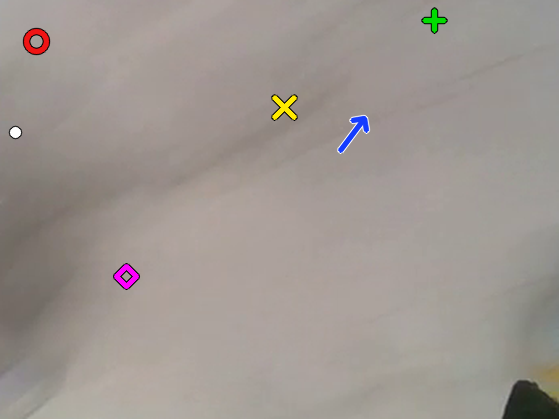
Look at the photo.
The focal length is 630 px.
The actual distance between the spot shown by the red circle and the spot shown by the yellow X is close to 12.4 cm.
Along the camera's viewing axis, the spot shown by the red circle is 28.5 cm out.
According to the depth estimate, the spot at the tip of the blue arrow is 25.9 cm from the camera.
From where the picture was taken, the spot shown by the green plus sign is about 26.5 cm away.
